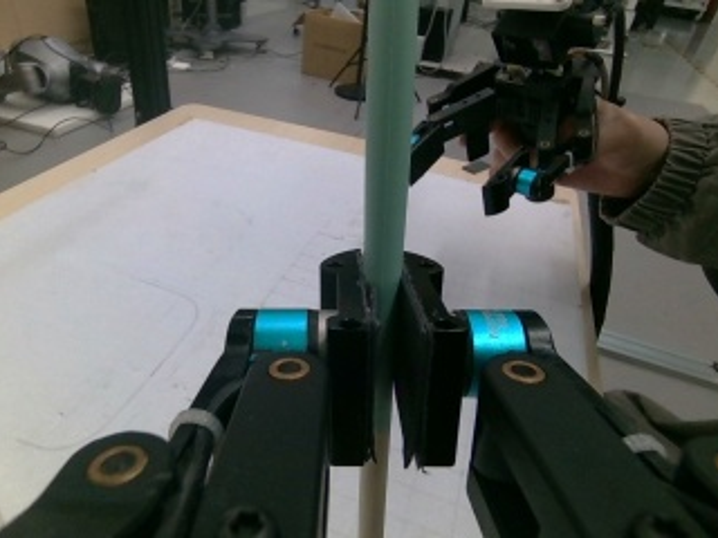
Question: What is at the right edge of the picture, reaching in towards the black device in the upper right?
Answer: It is a person's arm in a dark sleeve, with the hand at the device.

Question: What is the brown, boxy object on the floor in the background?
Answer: A cardboard box

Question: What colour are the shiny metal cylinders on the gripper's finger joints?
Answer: Bright blue

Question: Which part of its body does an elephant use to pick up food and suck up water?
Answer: An elephant uses its trunk.

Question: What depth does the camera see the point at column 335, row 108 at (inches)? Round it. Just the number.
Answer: 106

